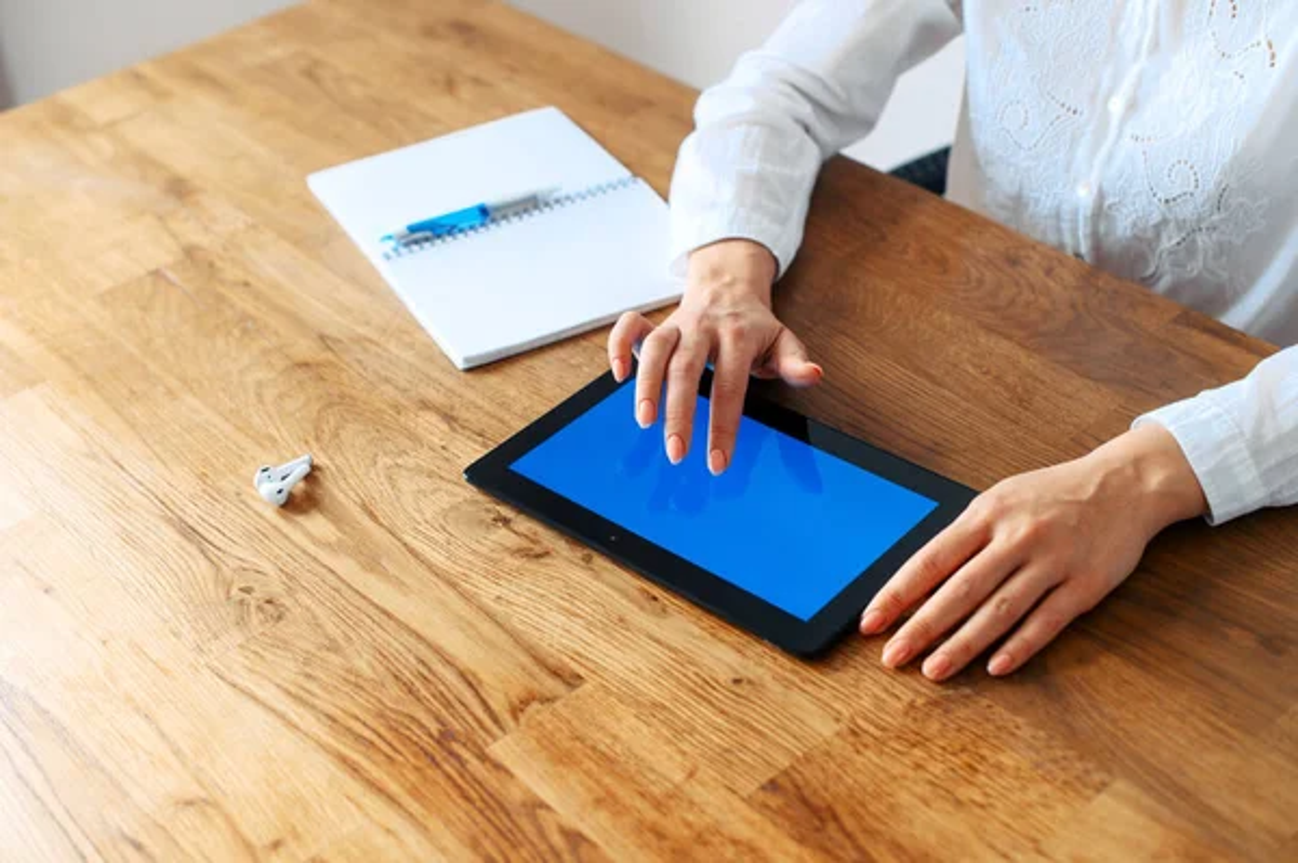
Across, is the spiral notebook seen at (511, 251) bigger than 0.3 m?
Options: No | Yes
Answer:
No
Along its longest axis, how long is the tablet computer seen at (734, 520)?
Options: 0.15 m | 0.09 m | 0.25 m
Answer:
0.25 m
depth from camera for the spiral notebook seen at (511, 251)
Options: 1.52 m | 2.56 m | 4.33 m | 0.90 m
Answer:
1.52 m
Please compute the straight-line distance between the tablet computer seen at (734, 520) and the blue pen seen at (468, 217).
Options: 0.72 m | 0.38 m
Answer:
0.38 m
